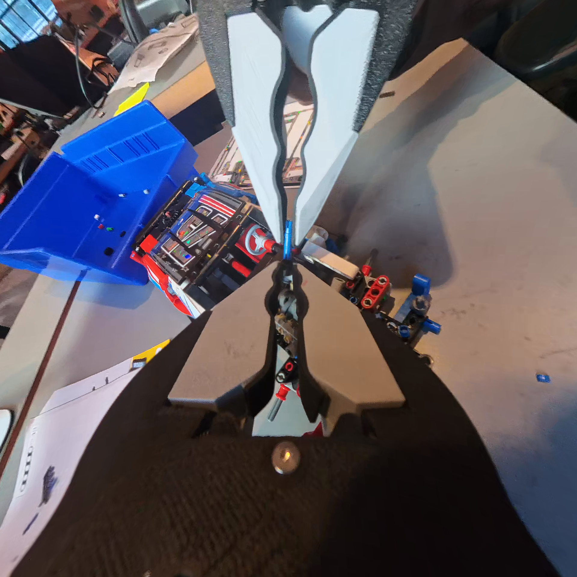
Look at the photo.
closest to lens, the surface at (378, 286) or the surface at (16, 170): the surface at (378, 286)
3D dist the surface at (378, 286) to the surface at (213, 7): 155 mm
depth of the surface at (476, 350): 135 mm
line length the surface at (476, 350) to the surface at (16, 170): 2230 mm
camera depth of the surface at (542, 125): 175 mm
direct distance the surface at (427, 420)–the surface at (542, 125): 241 mm
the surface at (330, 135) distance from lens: 114 mm
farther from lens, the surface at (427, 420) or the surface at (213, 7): the surface at (213, 7)
